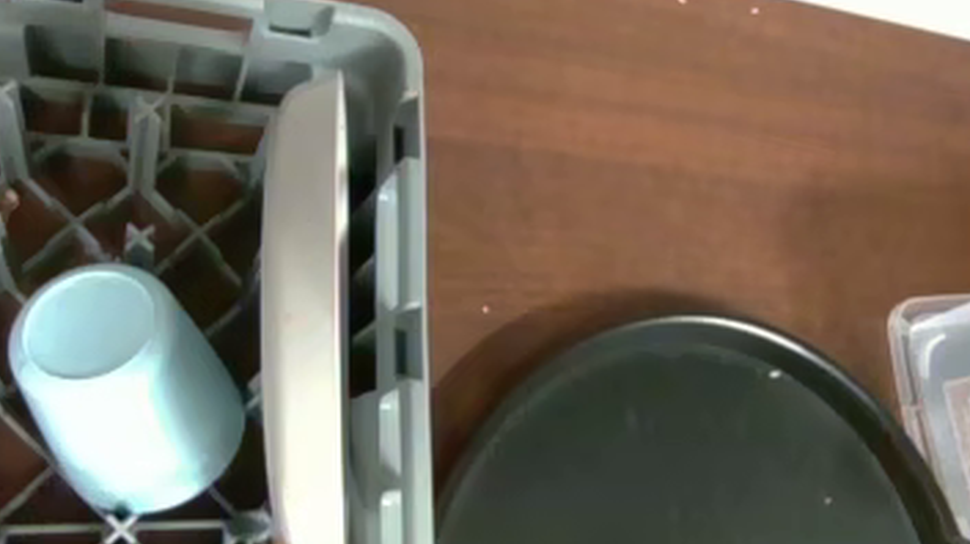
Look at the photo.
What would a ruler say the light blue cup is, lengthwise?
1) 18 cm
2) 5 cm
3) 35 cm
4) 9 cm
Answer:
4
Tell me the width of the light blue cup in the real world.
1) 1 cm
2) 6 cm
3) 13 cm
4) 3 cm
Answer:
2
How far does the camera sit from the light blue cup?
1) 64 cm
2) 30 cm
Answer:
2
